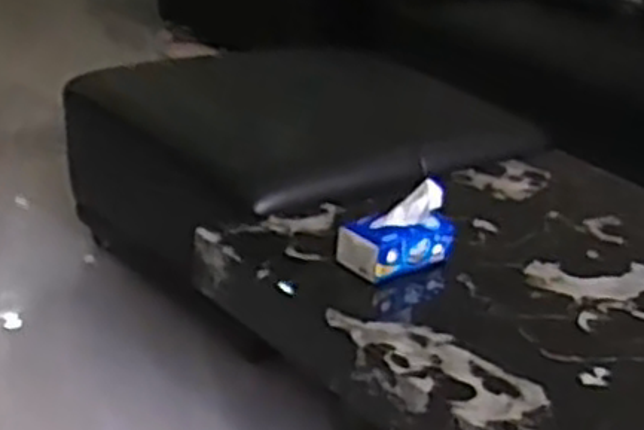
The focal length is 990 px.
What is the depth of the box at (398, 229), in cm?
152.8
